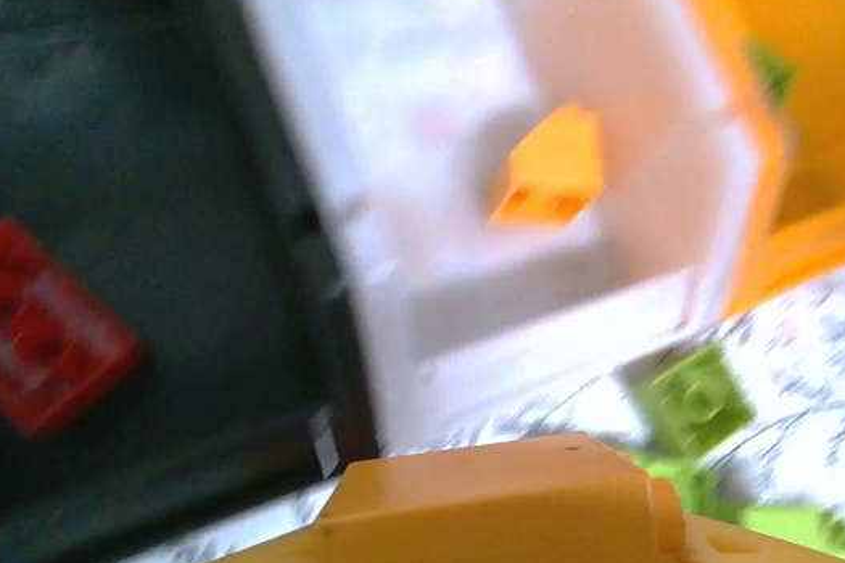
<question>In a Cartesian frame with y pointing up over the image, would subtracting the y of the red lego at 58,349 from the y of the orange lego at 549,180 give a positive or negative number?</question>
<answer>positive</answer>
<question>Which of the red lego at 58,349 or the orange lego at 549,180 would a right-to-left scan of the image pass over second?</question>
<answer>the red lego</answer>
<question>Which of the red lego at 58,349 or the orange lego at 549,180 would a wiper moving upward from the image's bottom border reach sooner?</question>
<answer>the red lego</answer>
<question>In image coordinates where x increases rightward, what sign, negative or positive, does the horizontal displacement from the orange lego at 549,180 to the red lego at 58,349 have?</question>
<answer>negative</answer>
